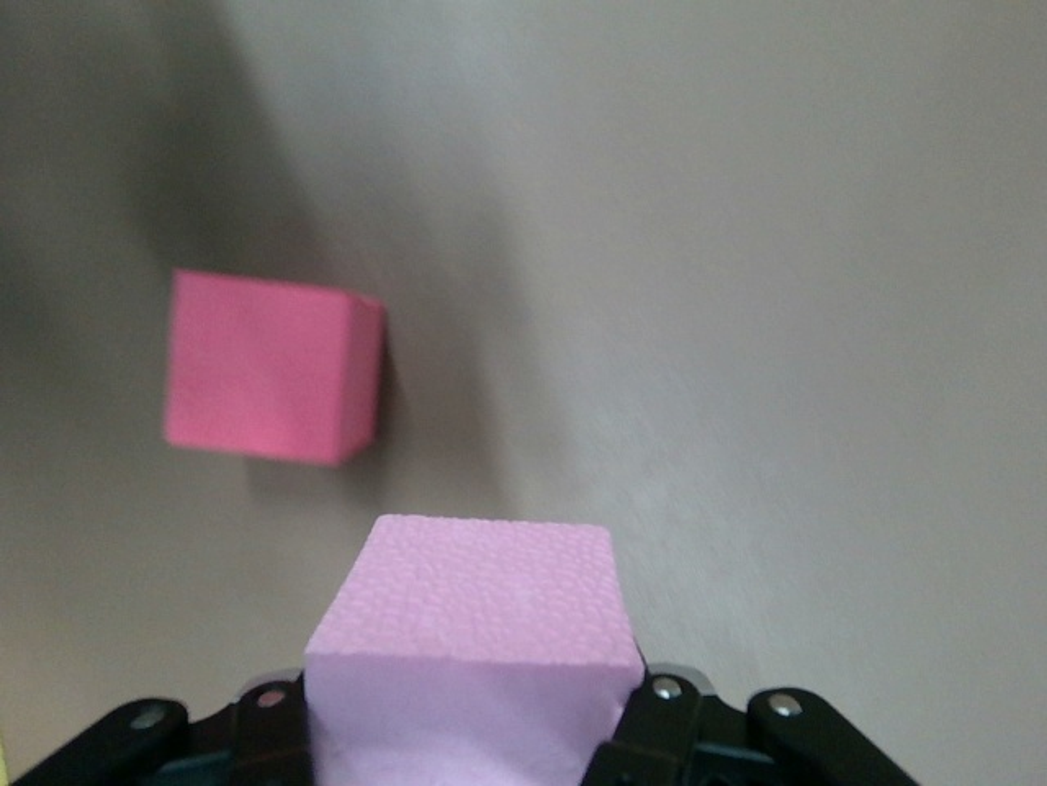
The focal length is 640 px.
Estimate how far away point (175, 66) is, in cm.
26.0
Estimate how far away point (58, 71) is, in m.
0.259
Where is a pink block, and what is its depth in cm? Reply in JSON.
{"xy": [274, 359], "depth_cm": 21.5}
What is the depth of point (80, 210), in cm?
26.5
